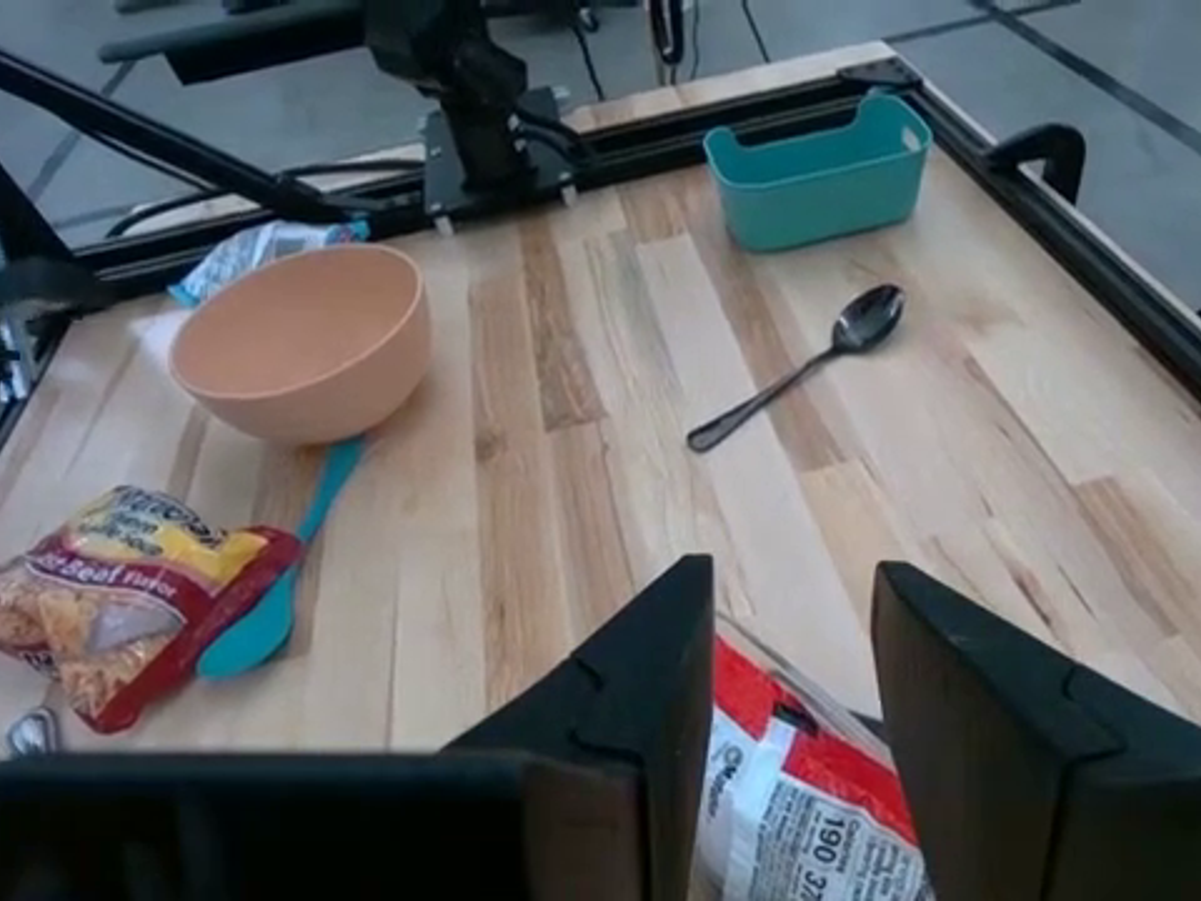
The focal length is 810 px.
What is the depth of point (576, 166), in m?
0.687
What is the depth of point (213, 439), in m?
0.527
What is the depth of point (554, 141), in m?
0.697
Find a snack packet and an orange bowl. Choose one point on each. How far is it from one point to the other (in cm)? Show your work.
Snack packet: at (806, 834), depth: about 20.6 cm
Orange bowl: at (301, 354), depth: about 54.1 cm
Difference in the image plane: about 34.4 cm
Depth difference = 54.1 - 20.6 = 33.5 cm
Distance = sqrt(difference in the image plane^2 + depth difference^2) = sqrt(34.4^2 + 33.5^2) = 48.0 cm
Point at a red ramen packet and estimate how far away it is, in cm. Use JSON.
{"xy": [116, 599], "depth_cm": 37.9}
